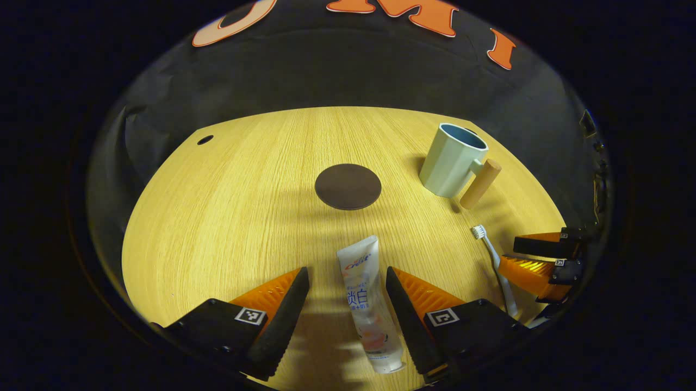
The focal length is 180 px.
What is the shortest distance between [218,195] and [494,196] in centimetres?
44.9

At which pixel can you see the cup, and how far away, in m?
[453,160], 0.174 m

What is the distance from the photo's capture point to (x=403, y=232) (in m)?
0.18

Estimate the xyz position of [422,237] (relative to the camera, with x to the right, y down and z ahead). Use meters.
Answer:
(0.083, 0.051, 0.176)

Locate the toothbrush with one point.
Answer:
(492, 255)

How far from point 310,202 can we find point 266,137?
0.705 feet

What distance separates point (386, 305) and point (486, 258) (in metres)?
0.15

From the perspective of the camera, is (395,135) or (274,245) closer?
(274,245)

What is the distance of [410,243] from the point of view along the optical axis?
171mm

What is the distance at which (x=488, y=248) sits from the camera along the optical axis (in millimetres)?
160

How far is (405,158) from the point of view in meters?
0.27

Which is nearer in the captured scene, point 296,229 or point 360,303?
point 360,303

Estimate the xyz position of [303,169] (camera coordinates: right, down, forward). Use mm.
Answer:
(-65, -46, 240)

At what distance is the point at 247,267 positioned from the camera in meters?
0.14

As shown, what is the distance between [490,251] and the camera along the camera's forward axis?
0.518 feet

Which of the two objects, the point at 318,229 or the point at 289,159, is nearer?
the point at 318,229

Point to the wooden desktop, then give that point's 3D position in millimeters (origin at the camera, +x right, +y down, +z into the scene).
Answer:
[228,206], at (-158, 14, 189)

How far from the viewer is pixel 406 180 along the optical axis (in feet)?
0.77

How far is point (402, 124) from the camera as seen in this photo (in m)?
0.37

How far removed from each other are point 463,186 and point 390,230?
13.1 centimetres

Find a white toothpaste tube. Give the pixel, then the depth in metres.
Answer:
[365, 304], 0.114 metres

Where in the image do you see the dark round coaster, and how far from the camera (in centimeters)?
(348, 186), 21.9 centimeters
